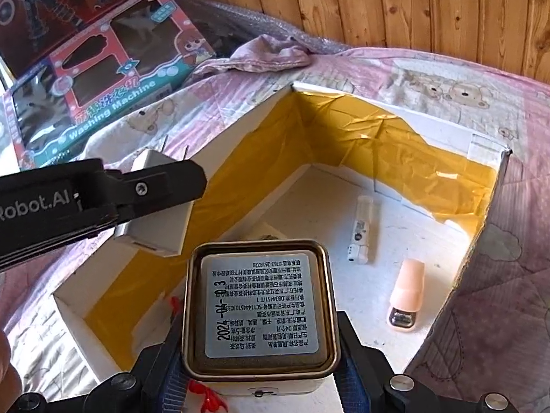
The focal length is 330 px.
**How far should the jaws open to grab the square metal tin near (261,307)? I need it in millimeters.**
47 mm

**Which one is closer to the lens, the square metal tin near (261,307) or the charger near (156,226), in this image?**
The square metal tin

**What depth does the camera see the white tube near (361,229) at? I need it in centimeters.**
32.0 cm

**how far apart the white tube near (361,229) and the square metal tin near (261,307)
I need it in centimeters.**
24.2 cm

